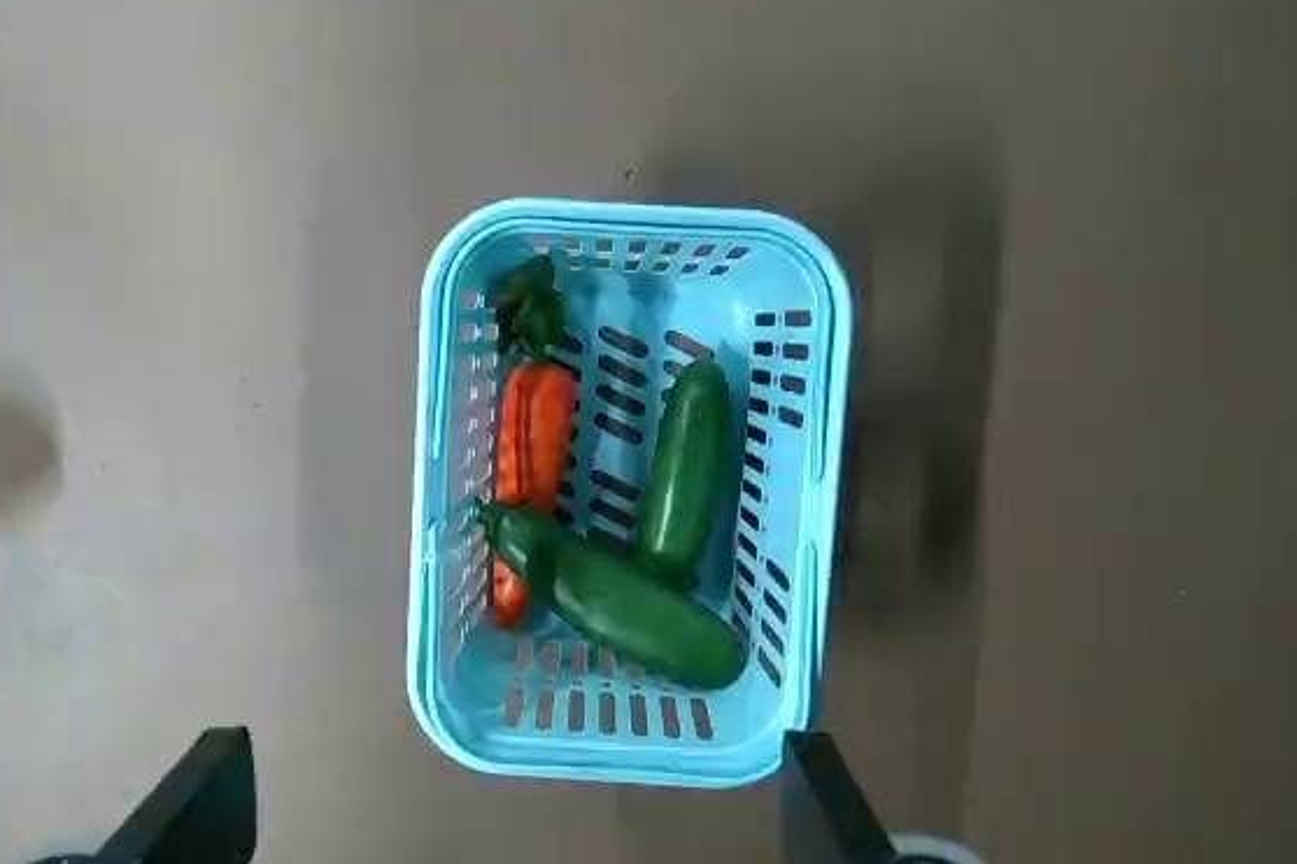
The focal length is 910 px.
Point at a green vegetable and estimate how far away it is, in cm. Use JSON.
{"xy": [655, 627], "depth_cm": 50.8}
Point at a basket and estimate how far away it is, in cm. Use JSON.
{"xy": [667, 285], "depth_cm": 56.2}
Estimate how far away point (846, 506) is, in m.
0.577
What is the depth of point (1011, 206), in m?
0.554
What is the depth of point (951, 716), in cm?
59.0
